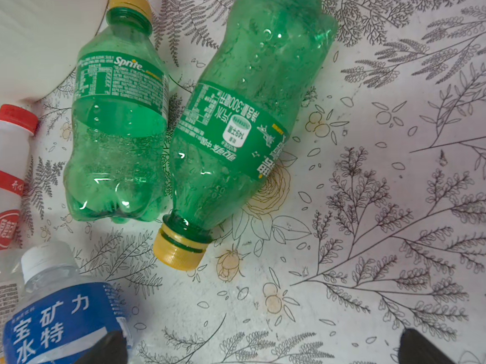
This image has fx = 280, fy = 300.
To carry something from the green soda bottle at (238, 118) over to the Pocari Sweat bottle at (68, 311), which direction in the camera image does the arm travel, right or left? Return JSON.
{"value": "left"}

Quick one: tapping the green soda bottle at (238, 118) to move it farther from the Pocari Sweat bottle at (68, 311). left or right side, as seen in the image? Return JSON.
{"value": "left"}

